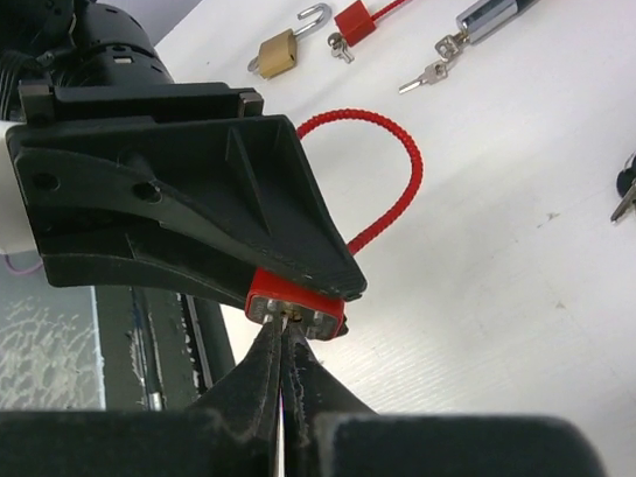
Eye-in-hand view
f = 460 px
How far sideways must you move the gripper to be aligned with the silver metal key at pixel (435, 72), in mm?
Right: 125 mm
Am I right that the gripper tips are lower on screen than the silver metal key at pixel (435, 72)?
Yes
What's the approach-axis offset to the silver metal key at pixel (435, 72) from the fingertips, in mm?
Approx. 293 mm
